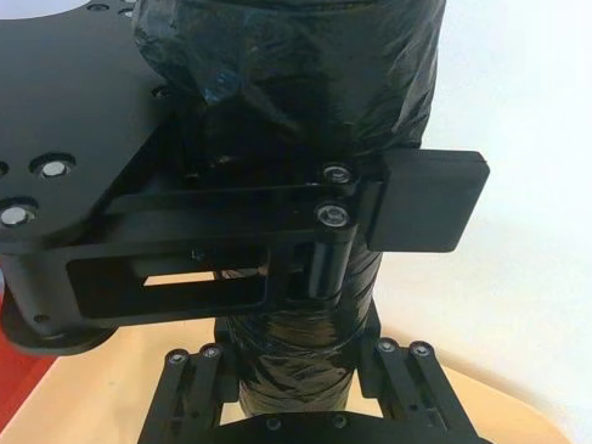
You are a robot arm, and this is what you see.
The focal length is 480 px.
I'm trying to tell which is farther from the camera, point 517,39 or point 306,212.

point 517,39

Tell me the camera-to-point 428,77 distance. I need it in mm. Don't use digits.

eighty-nine millimetres

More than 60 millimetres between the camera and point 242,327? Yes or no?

yes

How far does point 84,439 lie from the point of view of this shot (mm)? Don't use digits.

three hundred twenty-eight millimetres

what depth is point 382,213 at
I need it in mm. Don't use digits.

ninety-two millimetres

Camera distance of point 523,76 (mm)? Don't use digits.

two hundred twenty-three millimetres

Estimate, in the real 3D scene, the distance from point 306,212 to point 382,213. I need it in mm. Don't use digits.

nineteen millimetres

